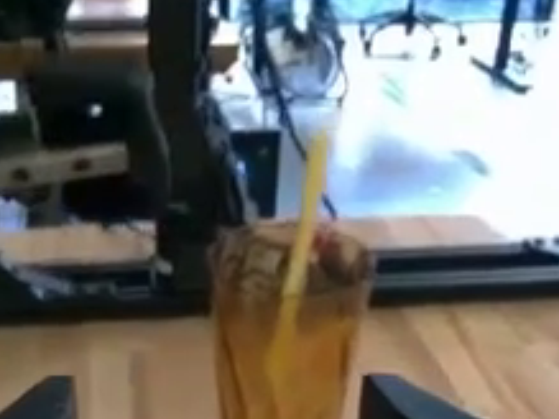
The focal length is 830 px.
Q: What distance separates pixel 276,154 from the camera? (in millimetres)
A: 2327mm
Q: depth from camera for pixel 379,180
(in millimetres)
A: 3270mm
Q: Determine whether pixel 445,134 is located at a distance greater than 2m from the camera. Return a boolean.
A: true
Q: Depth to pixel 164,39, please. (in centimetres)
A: 59.3cm
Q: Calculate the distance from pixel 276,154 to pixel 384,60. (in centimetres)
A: 261.9cm
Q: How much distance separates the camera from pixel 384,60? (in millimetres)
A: 4795mm
